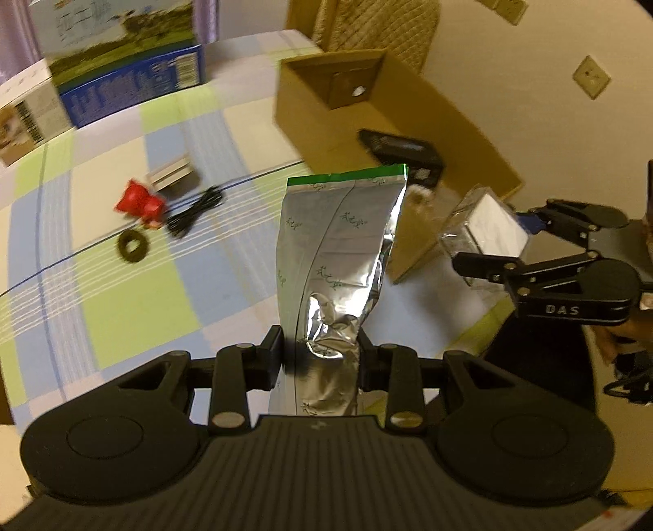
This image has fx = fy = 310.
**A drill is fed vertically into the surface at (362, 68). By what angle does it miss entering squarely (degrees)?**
87

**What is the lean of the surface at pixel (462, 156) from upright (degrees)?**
1

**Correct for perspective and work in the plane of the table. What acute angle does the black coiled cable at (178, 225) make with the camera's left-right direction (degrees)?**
52

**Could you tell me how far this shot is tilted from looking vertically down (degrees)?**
25

